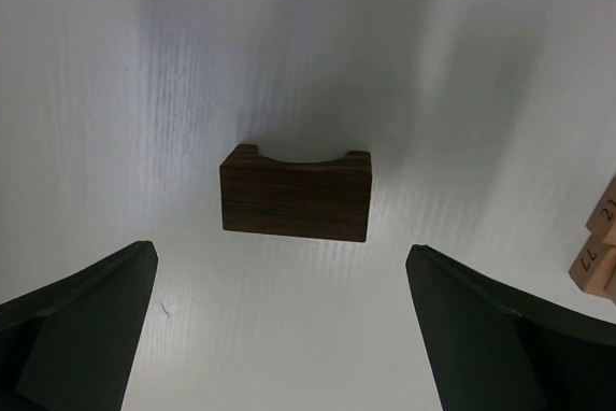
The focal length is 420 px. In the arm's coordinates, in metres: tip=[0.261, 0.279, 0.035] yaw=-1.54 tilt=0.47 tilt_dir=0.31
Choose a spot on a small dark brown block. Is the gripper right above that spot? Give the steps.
Small dark brown block: pixel (271, 197)
Spot straight below the gripper: (286, 227)
Error right in the picture ≈ -0.006 m
Error up in the picture ≈ 0.013 m
Picture right, in the arm's axes = (cos(yaw), sin(yaw)) = (cos(-1.54), sin(-1.54)) = (0.031, -1.000)
Picture up, in the arm's axes = (-sin(yaw), cos(yaw)) = (1.000, 0.031)
Move = error right × picture right + error up × picture up = -0.006 × (0.031, -1.000) + 0.013 × (1.000, 0.031) = (0.013, 0.006) m
New position = tip + move = (0.261, 0.279) + (0.013, 0.006) = (0.274, 0.285) m
Length of the move = √(0.013² + 0.006²) = 0.014 m
Lined up (within 0.02 m)? 0.014 < 0.02, so yes
